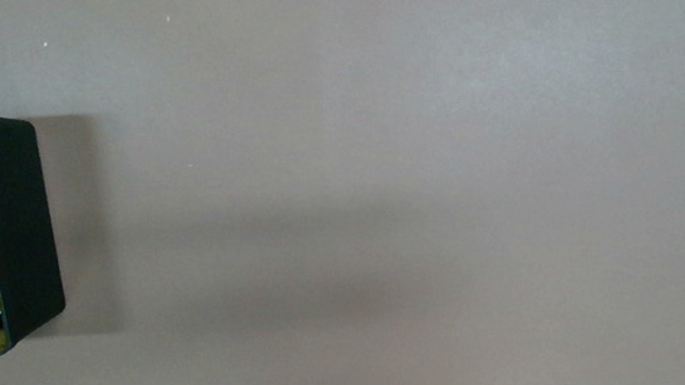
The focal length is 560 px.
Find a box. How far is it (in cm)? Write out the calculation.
Pixel: (20, 220)
Endpoints: (10, 119), (10, 349)
Span in the image = 349 − 119 = 230 px
Physical span ≈ 23.3 cm
Distance = focal length × physical span ÷ span in the image = 560 × 23.3 ÷ 230 = 56.7 cm
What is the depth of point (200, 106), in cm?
60.8
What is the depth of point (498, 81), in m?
0.596
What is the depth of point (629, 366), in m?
0.649
